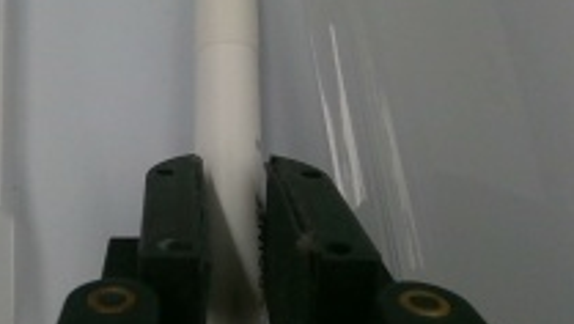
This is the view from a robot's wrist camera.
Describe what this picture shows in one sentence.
Two black gripper fingers are on either side of a long white cylindrical object, with a clear, shiny plastic-looking item to its right on a pale surface.

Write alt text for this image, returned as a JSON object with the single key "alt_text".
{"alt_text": "Black gripper jaws around a white cylindrical object on a pale grey surface, beside a clear glossy item"}

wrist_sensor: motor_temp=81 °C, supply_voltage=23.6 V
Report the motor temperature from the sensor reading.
81 °C

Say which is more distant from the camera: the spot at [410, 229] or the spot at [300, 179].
spot at [410, 229]

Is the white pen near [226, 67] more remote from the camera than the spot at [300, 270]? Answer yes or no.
Yes.

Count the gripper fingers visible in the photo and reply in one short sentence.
There are two gripper fingers.

